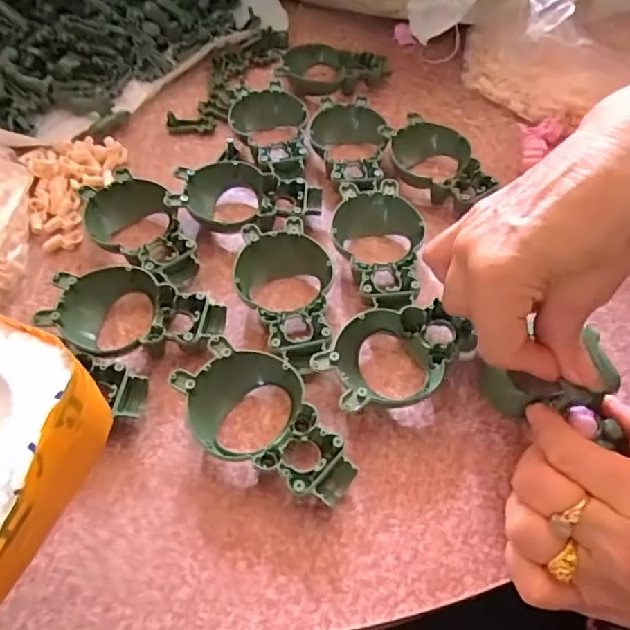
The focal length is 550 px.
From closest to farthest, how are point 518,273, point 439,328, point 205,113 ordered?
point 518,273
point 439,328
point 205,113

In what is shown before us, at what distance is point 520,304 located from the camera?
0.236 m

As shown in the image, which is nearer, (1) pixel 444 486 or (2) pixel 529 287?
(2) pixel 529 287

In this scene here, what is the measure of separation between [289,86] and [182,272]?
0.725 feet

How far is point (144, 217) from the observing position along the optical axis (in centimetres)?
39.8

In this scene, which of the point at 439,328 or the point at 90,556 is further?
the point at 439,328

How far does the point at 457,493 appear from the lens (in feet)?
0.911

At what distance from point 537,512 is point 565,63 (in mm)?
374

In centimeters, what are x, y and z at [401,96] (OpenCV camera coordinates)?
(7.7, -19.5, 49.1)

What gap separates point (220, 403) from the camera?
293 millimetres

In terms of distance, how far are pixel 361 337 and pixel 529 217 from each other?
119 millimetres

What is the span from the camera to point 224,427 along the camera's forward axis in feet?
0.978

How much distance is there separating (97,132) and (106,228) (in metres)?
0.118

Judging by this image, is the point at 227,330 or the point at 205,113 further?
the point at 205,113

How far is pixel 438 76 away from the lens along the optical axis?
51.7 centimetres

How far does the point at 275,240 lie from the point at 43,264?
0.525ft

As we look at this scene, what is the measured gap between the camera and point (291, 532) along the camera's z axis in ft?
0.875

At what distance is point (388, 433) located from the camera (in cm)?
29.7

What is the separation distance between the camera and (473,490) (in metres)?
0.280

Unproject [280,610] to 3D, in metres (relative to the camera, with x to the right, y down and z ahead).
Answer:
(-0.015, 0.133, 0.247)

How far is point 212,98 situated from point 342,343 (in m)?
0.292

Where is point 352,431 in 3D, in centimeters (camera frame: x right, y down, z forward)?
(2.0, 6.3, 29.8)

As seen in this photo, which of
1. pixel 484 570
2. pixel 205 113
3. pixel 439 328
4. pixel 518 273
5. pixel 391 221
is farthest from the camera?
pixel 205 113
